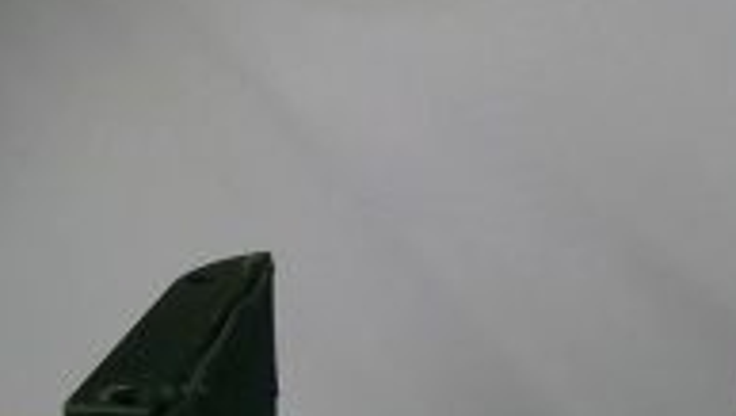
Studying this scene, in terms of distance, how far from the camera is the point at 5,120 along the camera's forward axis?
0.969 ft

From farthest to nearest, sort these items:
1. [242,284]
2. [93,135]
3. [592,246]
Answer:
[93,135] → [592,246] → [242,284]

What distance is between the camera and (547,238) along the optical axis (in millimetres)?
214

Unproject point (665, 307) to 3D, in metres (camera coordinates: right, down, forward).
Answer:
(0.072, 0.024, 0.194)

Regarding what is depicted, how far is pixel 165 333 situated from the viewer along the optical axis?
0.084 m

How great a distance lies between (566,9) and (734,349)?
0.127 metres

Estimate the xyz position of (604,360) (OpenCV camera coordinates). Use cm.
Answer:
(5.6, 3.6, 19.0)

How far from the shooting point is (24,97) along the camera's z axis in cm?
30.1

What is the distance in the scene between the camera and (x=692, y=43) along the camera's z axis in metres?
0.243

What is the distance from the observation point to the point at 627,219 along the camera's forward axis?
21.1 cm

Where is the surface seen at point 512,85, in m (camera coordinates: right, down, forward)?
(0.044, -0.037, 0.250)

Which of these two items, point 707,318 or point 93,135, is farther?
point 93,135

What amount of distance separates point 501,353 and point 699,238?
0.059m

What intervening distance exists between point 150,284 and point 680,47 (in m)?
0.169

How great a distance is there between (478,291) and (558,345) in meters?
0.025

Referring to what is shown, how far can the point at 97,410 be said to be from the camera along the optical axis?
7.0 cm

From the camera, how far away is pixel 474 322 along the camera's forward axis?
204mm

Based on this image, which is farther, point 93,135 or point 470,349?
point 93,135

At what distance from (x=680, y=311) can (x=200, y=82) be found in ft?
0.565

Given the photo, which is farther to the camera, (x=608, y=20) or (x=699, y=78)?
(x=608, y=20)

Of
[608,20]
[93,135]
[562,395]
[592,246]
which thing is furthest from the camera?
[93,135]

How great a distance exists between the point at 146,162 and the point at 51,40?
8.3cm

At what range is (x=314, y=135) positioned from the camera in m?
0.256
